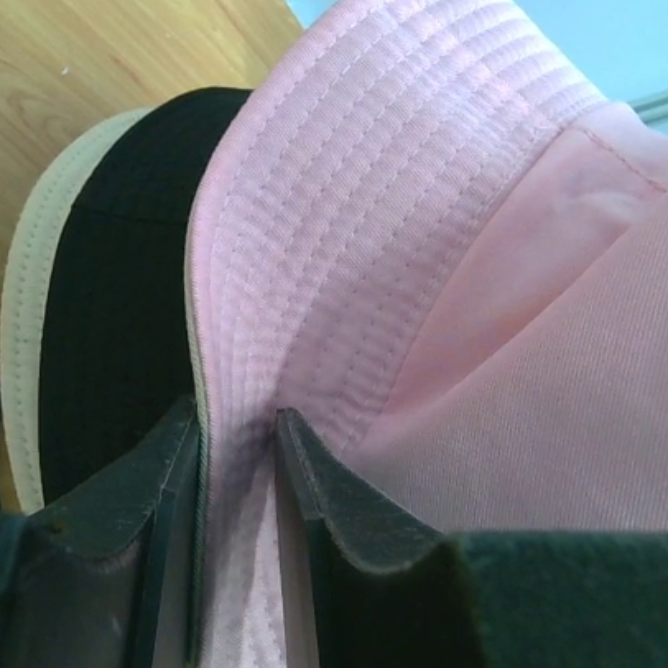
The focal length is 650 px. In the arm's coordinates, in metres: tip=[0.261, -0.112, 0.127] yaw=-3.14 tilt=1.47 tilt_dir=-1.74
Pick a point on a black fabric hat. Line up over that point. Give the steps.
Black fabric hat: pixel (92, 315)
Where the gripper would land: (108, 442)
Gap right in the image ≈ -0.009 m
Gap up in the image ≈ 0.035 m
Image right, in the arm's axes = (cos(yaw), sin(yaw)) = (cos(-3.14), sin(-3.14)) = (-1.000, -0.002)
Image up, in the arm's axes = (-sin(yaw), cos(yaw)) = (0.002, -1.000)
Move = gap right * image right + gap up * image up = -0.009 * (-1.000, -0.002) + 0.035 * (0.002, -1.000) = (0.009, -0.035) m
Target = tip + move = (0.261, -0.112) + (0.009, -0.035) = (0.270, -0.147) m
Length of the move = sqrt(0.009^2 + (-0.035)^2) = 0.036 m
Lined up before moving (within 0.02 m)? 0.036 >= 0.02, so no
